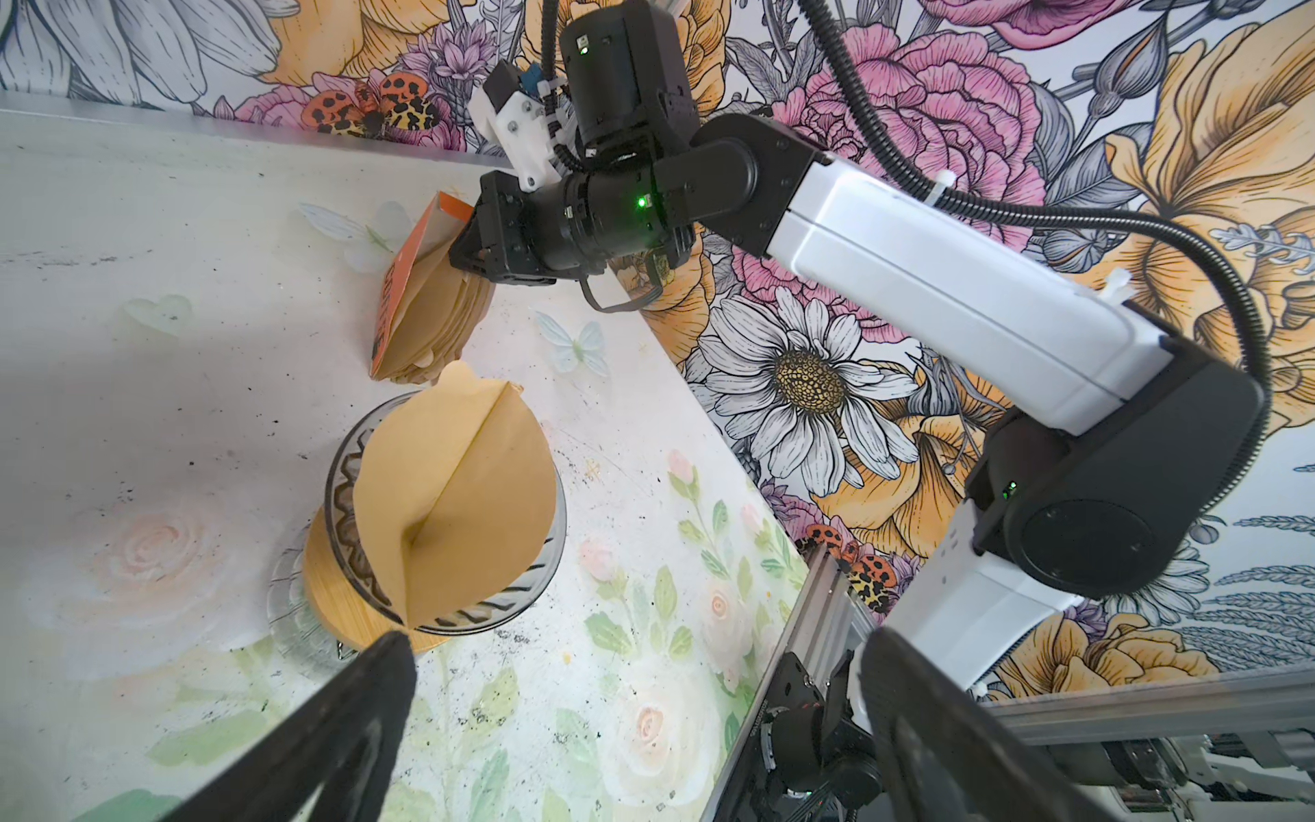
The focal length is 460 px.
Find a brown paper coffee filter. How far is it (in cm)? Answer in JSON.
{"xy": [454, 501], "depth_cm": 25.3}
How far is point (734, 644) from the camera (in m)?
0.513
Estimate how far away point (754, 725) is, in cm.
47.3
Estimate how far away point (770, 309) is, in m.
0.681
